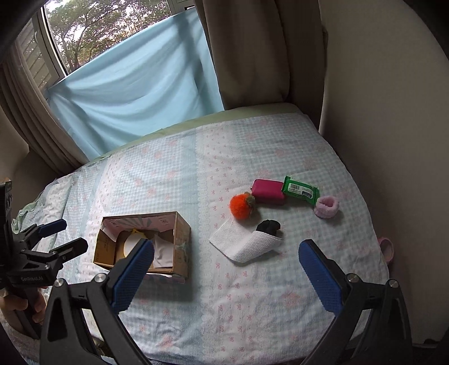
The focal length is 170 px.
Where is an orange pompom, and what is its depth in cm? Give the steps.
Position in the image: (240, 207)
Endpoints: (238, 219), (242, 193)
Size in pixels = √((242 − 238)² + (219 − 193)²) = 26 px
Physical size ≈ 7.2 cm
Distance = focal length × physical size ÷ size in pixels = 170 × 7.2 ÷ 26 = 47.1 cm
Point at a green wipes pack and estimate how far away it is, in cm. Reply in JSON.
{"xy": [293, 188], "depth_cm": 46.8}
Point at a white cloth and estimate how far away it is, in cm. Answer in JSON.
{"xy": [240, 245], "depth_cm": 44.3}
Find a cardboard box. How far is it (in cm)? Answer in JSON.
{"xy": [112, 232], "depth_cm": 52.2}
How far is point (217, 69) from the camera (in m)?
0.687
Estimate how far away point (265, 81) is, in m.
0.712
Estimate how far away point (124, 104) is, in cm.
90.4
